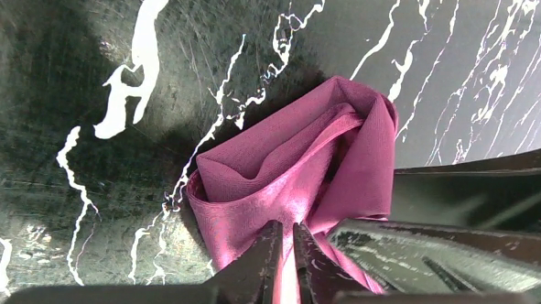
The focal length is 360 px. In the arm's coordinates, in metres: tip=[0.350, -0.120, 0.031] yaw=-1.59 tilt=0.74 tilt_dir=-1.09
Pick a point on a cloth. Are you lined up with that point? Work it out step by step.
Cloth: at (314, 165)
Where the gripper would land, going straight down: (286, 228)
Offset right in the picture ≈ 0.015 m
Offset up in the picture ≈ 0.025 m
Picture right, in the arm's axes = (cos(yaw), sin(yaw)) = (cos(-1.59), sin(-1.59)) = (-0.019, -1.000)
Picture up, in the arm's axes = (-sin(yaw), cos(yaw)) = (1.000, -0.019)
Move = offset right × picture right + offset up × picture up = 0.015 × (-0.019, -1.000) + 0.025 × (1.000, -0.019) = (0.025, -0.015) m
Target = tip + move = (0.350, -0.120) + (0.025, -0.015) = (0.375, -0.135) m
Length of the move = √(0.025² + (-0.015)²) = 0.029 m
Lined up (within 0.02 m)? 0.029 ≥ 0.02, so no
